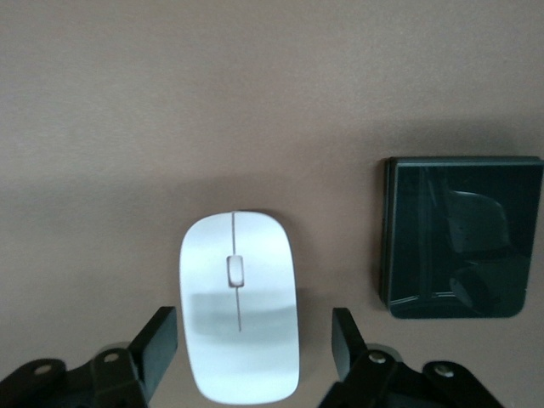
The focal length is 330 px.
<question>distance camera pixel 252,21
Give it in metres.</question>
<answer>0.155m.</answer>
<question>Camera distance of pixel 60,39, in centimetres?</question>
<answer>15.8cm.</answer>
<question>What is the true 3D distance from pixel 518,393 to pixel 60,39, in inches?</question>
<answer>12.3in.</answer>
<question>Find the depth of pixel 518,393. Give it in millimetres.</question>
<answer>192mm.</answer>
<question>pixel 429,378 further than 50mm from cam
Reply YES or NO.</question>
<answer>YES.</answer>
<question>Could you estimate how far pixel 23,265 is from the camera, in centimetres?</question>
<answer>18.0cm.</answer>
